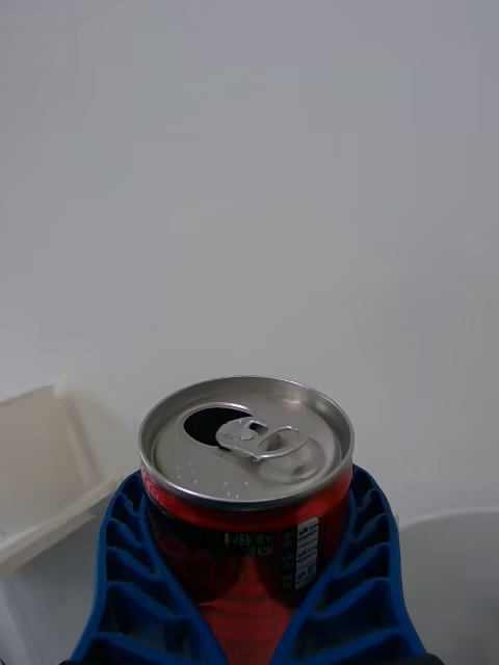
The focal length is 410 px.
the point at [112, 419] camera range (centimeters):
75.3
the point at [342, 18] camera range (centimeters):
36.8
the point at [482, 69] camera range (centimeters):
31.9
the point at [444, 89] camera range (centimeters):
33.2
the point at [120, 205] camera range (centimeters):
60.5
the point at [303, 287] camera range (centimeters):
43.9
